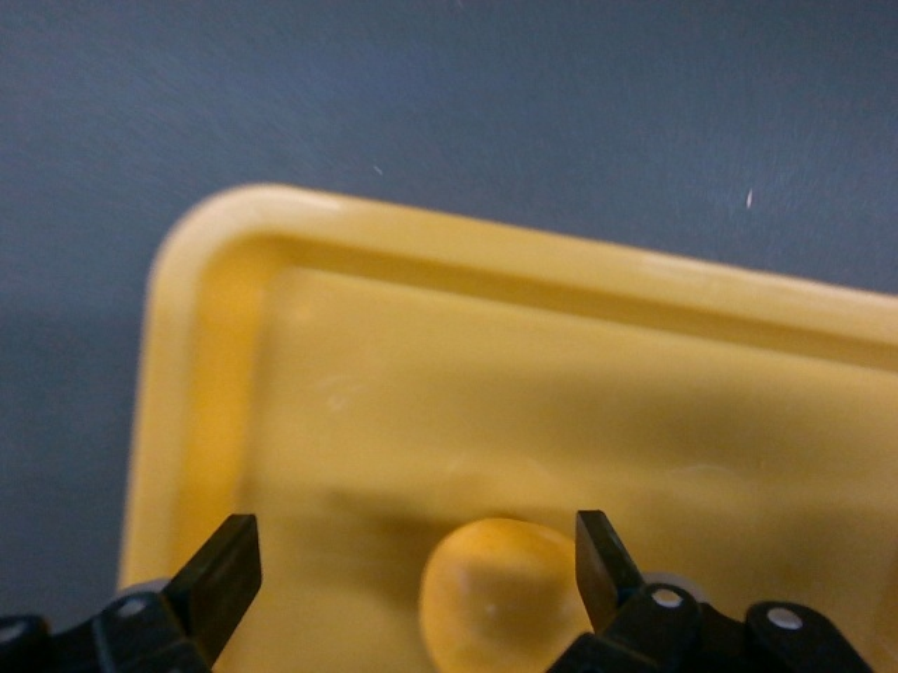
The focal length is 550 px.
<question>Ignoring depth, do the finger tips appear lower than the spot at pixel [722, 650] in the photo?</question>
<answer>no</answer>
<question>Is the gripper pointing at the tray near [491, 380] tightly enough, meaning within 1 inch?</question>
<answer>no</answer>
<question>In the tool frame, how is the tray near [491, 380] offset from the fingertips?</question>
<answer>right: 1.0 inches, then up: 1.8 inches, then forward: 1.5 inches</answer>
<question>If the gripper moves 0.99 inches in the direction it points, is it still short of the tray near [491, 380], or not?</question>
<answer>yes</answer>
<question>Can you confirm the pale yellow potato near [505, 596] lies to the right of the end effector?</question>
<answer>yes</answer>
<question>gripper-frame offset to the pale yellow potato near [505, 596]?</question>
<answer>right: 1.1 inches, then down: 1.3 inches, then forward: 1.1 inches</answer>
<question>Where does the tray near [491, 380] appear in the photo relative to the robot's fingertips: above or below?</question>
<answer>above</answer>
